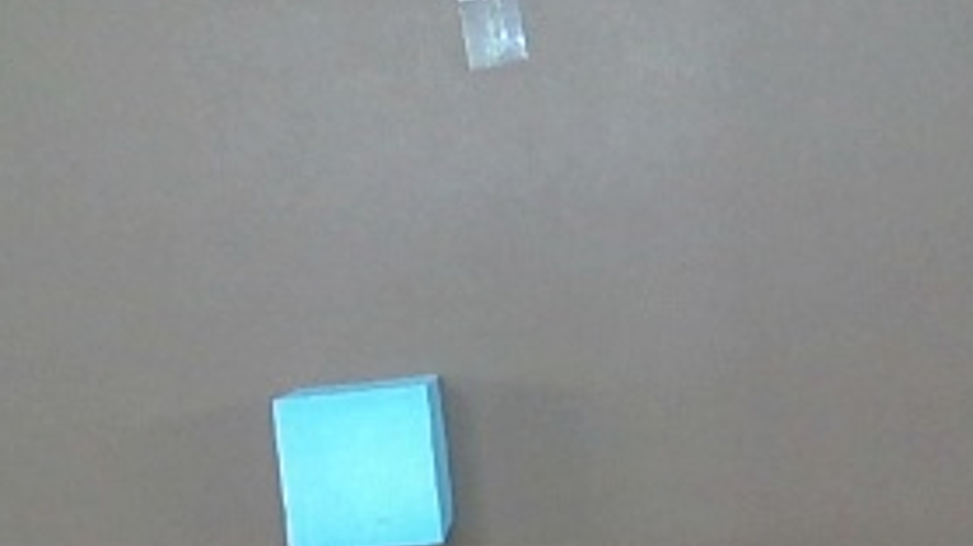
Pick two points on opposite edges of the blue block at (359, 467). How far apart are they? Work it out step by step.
Real size ≈ 6.4 cm
Edge pixels: (281, 475), (445, 460)
Size in the image = √((445 − 281)² + (475 − 460)²) = 165 px
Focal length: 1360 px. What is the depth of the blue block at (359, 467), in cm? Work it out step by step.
Depth = focal length × real size / size in the image = 1360 × 6.4 / 165 = 52.8 cm
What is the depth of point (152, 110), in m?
0.552
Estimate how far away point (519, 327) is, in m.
0.560
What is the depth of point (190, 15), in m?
0.546
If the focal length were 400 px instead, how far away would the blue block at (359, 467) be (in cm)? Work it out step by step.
Depth = focal length × real size / size in the image = 400 × 6.4 / 165 = 15.5 cm
